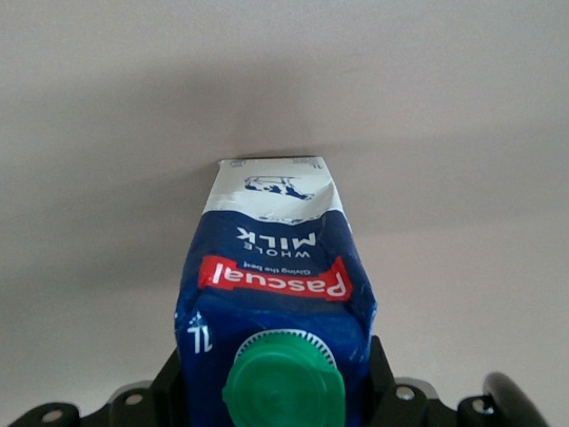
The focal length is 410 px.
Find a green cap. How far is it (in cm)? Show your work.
Position in the image: (282, 391)
Edges: (222, 391), (345, 391)
Span in the image = 345 - 222 = 123 px
True span: about 3.4 cm
Distance from the camera = focal length * true span / span in the image = 410 * 3.4 / 123 = 11.3 cm
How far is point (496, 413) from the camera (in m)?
0.10
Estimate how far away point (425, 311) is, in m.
0.38
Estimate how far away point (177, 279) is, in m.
0.34
